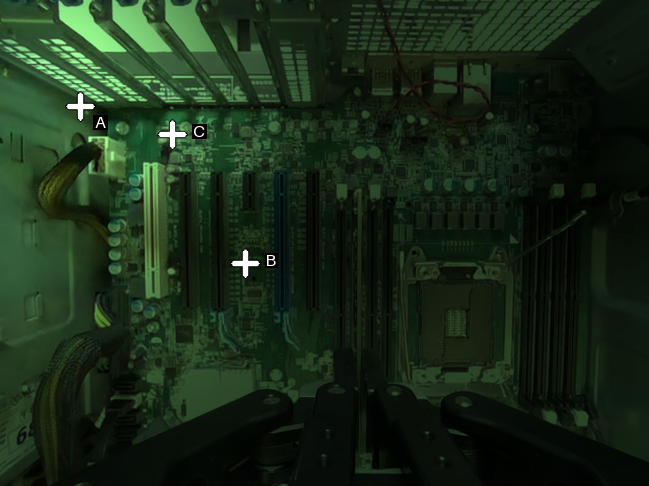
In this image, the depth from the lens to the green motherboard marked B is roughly 26 cm.
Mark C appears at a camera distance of 26 cm.
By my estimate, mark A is 24 cm from the camera.
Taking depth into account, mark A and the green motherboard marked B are 14 cm apart.
